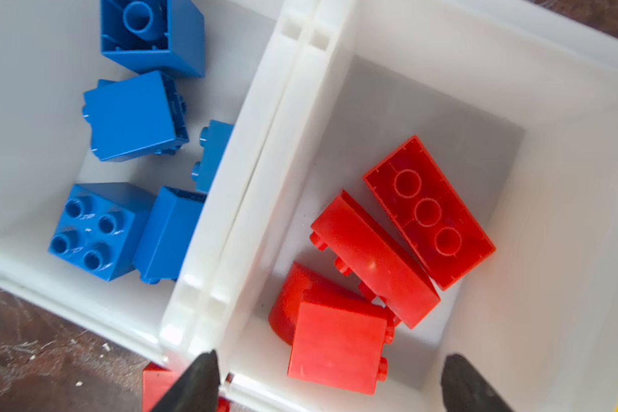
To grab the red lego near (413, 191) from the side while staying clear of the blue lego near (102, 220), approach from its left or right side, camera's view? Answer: right
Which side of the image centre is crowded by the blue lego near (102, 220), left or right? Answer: left
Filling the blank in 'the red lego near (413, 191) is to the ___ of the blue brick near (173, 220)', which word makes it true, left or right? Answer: right
